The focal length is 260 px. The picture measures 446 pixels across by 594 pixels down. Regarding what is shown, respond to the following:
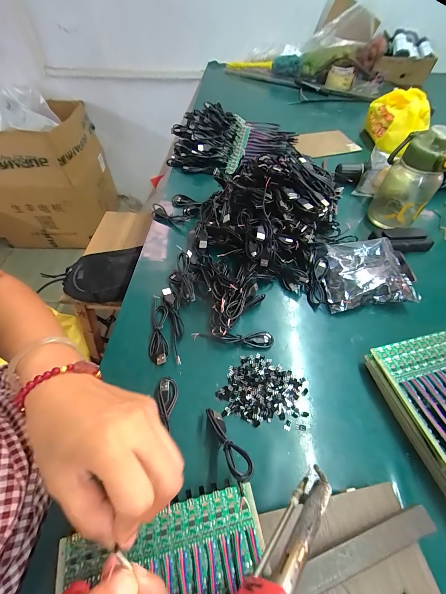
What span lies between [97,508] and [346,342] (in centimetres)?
34.2

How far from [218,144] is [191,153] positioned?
0.07m

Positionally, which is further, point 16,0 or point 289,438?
point 16,0

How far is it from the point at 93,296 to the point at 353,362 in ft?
1.88

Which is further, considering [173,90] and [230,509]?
[173,90]

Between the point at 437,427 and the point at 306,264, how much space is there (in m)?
0.27

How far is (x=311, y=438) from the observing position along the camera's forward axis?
308mm

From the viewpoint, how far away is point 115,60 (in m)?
1.03

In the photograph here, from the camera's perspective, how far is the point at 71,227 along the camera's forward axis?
132.3cm

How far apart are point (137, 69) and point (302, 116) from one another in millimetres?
661

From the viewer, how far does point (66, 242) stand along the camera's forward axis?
1383 mm

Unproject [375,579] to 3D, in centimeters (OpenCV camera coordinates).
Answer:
(12.6, 23.3, 21.8)

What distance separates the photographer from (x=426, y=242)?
481 millimetres

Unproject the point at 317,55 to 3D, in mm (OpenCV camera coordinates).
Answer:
(296, -759, 829)

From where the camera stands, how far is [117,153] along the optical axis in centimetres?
143.3

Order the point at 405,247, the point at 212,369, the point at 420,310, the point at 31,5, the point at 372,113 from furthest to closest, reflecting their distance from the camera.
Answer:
the point at 31,5 > the point at 372,113 > the point at 405,247 > the point at 420,310 > the point at 212,369

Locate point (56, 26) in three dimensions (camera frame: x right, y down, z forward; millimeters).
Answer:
(-636, -1036, 1013)

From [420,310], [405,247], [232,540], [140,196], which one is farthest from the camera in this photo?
[140,196]

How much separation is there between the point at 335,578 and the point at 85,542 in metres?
0.20

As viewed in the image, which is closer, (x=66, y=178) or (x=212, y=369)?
(x=212, y=369)

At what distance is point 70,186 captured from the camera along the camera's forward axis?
118.7 centimetres

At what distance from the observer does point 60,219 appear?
4.246 ft

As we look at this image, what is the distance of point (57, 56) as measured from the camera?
111.6 cm
